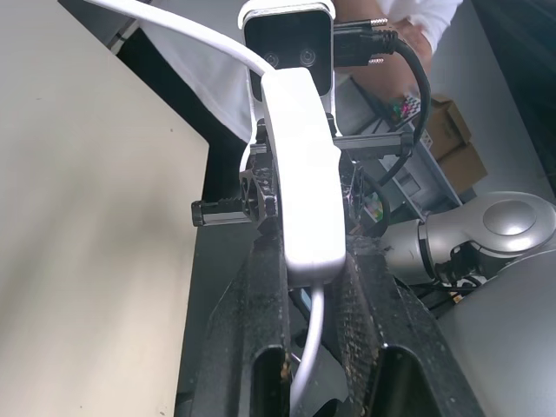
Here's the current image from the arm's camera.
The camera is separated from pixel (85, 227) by 11.9 inches.
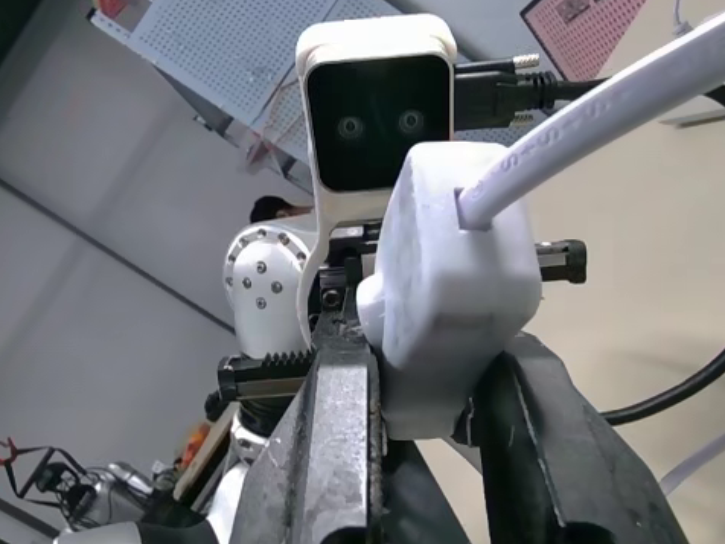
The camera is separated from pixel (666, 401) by 9.1 inches.
